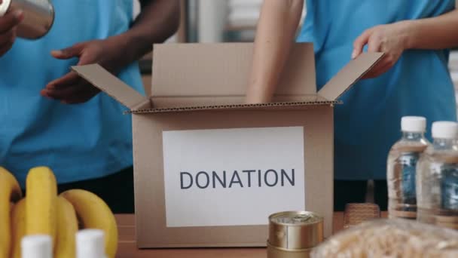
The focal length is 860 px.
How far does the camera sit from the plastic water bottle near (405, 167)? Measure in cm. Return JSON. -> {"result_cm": 156}
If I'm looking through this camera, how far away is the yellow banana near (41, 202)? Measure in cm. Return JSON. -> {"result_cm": 134}
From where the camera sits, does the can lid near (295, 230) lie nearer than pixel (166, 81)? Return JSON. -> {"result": true}
